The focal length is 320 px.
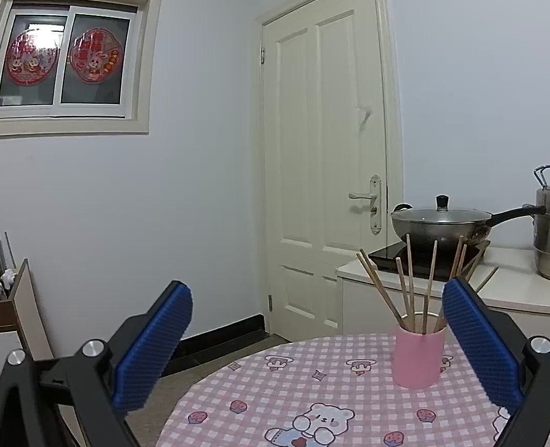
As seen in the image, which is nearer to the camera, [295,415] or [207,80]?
[295,415]

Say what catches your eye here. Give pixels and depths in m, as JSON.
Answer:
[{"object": "pink cup", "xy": [418, 357], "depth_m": 0.409}]

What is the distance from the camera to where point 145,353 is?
0.275 feet

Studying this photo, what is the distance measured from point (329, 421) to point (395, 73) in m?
1.244

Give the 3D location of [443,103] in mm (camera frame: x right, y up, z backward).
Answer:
(624, 443, -1000)

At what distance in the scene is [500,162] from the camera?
2.860 ft

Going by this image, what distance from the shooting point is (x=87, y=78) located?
4.363 ft

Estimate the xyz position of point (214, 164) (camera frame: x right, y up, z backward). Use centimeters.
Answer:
(-35.1, 33.6, -178.5)

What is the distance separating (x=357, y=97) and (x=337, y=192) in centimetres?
45.4

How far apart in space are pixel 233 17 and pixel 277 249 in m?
1.500

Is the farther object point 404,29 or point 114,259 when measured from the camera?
point 114,259

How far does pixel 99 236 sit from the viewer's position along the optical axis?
1.413m

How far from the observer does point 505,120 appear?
827 mm

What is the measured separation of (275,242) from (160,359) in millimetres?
1782

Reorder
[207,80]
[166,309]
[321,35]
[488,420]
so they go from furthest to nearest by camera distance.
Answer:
[207,80], [321,35], [488,420], [166,309]

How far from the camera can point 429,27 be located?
0.971m

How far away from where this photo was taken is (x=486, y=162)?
0.911 meters

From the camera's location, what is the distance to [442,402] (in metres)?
0.368
